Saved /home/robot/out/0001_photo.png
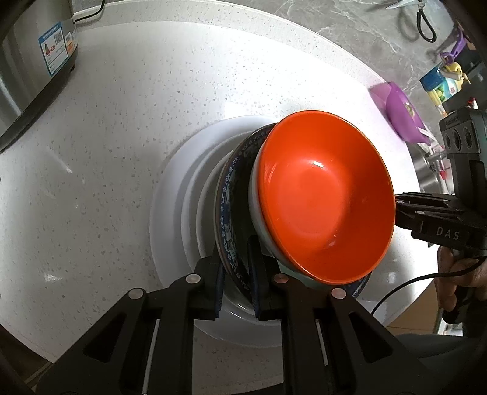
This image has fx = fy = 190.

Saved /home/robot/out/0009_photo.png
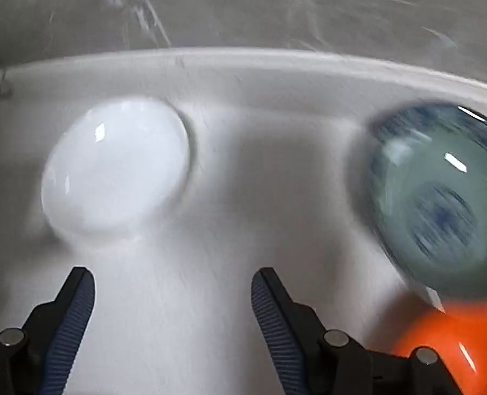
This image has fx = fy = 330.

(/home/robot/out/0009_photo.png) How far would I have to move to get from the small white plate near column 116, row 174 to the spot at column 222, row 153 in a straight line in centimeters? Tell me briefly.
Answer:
Best guess: 9.9 centimetres.
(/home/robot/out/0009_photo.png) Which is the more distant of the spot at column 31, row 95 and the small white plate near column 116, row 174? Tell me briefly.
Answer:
Probably the spot at column 31, row 95.
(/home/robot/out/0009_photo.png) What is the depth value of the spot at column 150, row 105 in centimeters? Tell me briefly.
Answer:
Around 29.6 centimetres.
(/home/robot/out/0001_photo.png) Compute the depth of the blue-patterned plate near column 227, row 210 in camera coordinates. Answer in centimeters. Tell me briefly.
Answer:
That's 9.9 centimetres.
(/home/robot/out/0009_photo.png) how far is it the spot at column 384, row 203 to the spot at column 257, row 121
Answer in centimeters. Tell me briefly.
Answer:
12.7 centimetres
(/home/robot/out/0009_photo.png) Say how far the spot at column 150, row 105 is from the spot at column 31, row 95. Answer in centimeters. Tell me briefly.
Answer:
Roughly 19.1 centimetres in a straight line.
